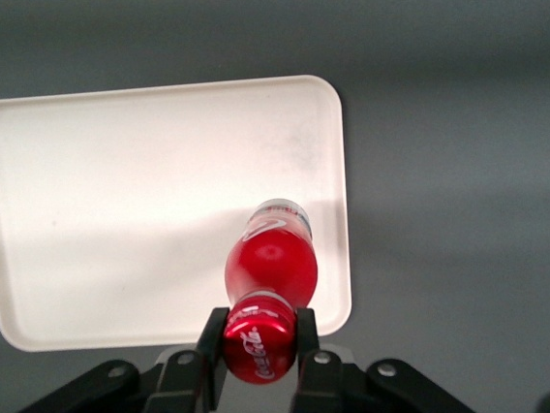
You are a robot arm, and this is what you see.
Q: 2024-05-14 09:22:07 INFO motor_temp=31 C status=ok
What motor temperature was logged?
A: The logged motor temperature was 31 C.
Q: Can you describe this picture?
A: A black gripper is around the top of a red bottle that sits over a pale rectangular tray on a dark grey surface.
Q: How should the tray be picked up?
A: Hold it by opposite edges and keep it level so nothing slides off.
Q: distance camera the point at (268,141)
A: About 0.377 m.
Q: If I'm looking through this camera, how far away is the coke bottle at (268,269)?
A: 0.179 m, roughly.
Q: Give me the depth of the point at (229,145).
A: That's 0.379 m.
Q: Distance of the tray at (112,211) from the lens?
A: Depth: 0.392 m.
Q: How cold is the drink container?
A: I can't tell from the photo.
